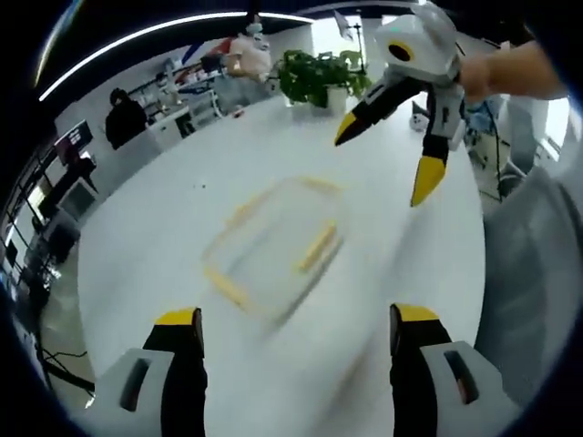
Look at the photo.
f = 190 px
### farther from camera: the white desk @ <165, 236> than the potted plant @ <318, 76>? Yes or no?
No

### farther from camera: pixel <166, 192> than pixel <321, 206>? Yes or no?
Yes

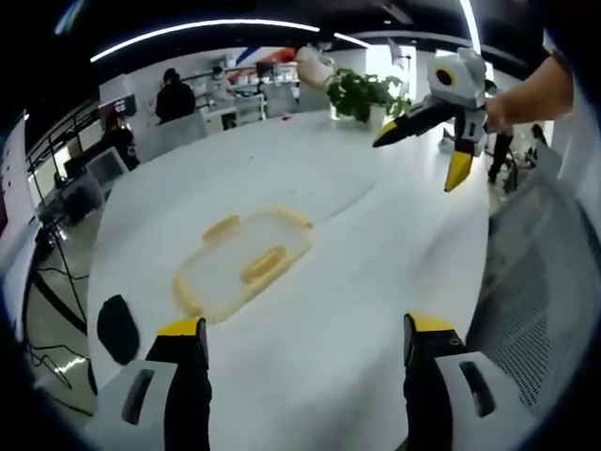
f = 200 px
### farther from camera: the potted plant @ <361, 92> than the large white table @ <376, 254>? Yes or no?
Yes

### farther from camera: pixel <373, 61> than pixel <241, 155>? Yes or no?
Yes

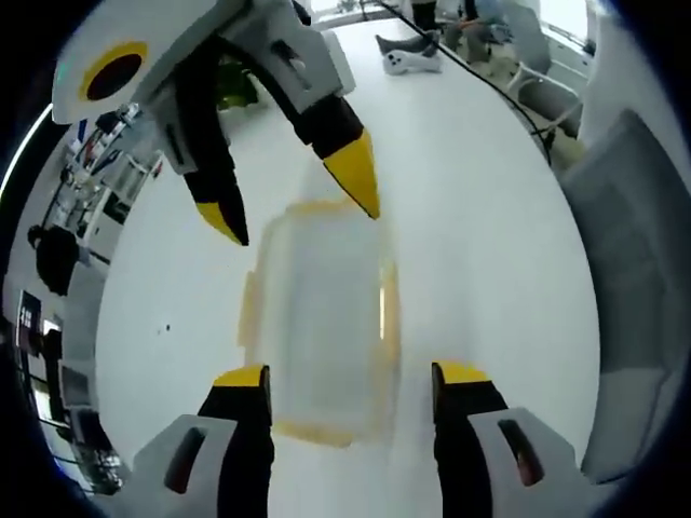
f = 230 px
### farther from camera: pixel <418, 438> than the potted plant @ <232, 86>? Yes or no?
No

